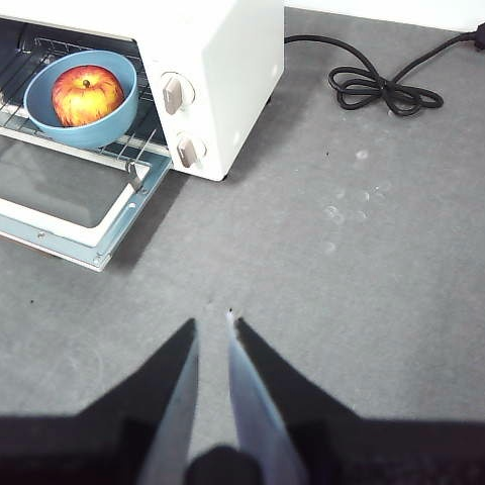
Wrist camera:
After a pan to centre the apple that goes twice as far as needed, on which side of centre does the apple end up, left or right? right
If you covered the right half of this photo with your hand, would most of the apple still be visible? yes
